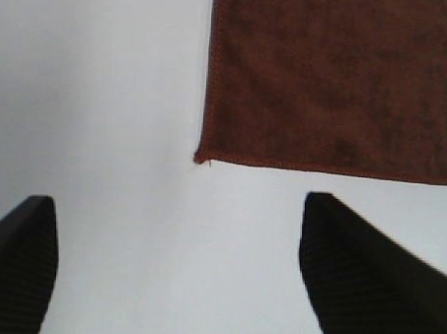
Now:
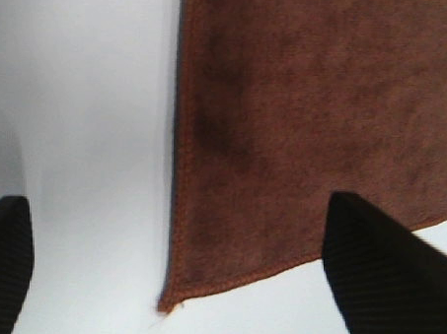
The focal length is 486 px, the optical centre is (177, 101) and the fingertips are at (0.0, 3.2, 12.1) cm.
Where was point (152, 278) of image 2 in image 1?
[191, 139]
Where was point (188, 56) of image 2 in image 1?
[219, 5]
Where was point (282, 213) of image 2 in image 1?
[280, 124]
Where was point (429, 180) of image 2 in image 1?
[401, 143]
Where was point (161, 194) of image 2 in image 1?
[200, 82]
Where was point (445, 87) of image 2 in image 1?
[407, 74]
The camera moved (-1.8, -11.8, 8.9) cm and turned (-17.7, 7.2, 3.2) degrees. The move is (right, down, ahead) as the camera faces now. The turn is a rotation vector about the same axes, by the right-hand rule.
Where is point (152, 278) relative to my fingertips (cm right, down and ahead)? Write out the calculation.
In image 1: (191, 139)
Lens distortion: small
Corrected for the turn = (191, 139) rotated by (17.7, -7.2, -3.2) degrees = (127, -13)
Parallax in y = -13 − 278 = -291 px
Pixels from centre = -13 − 101 = -114 px
Depth = (focal length × move down − pixels from centre × move ahead) ÷ parallax = (486 × (-11.8) − (-114) × 8.9) ÷ (-291) = (-5734.8 − (-1014.6)) ÷ (-291) = -4720.2 ÷ (-291) = 16.2 cm
Right of the camera = (x − centre x) × depth ÷ focal length = (152 − 177) × 16.2 ÷ 486 = -0.8 cm
Down from the camera = (y − centre y) × depth ÷ focal length = (278 − 101) × 16.2 ÷ 486 = 5.9 cm
From the fingertips = (right, down, depth) − fingertips = (-0.8, 5.9, 16.2) − (0.0, 3.2, 12.1) = (-0.8, 2.7, 4.1) cm
Between the fingers? no
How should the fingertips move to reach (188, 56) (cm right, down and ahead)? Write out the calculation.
In image 1: (219, 5)
Lens distortion: small
Corrected for the turn = (219, 5) rotated by (17.7, -7.2, -3.2) degrees = (148, -167)
Parallax in y = -167 − 56 = -223 px
Pixels from centre = -167 − 101 = -268 px
Depth = (focal length × move down − pixels from centre × move ahead) ÷ parallax = (486 × (-11.8) − (-268) × 8.9) ÷ (-223) = (-5734.8 − (-2385.2)) ÷ (-223) = -3349.6 ÷ (-223) = 15.0 cm
Right of the camera = (x − centre x) × depth ÷ focal length = (188 − 177) × 15.0 ÷ 486 = 0.3 cm
Down from the camera = (y − centre y) × depth ÷ focal length = (56 − 101) × 15.0 ÷ 486 = -1.4 cm
From the fingertips = (right, down, depth) − fingertips = (0.3, -1.4, 15.0) − (0.0, 3.2, 12.1) = (0.3, -4.6, 2.9) cm
Between the fingers? no
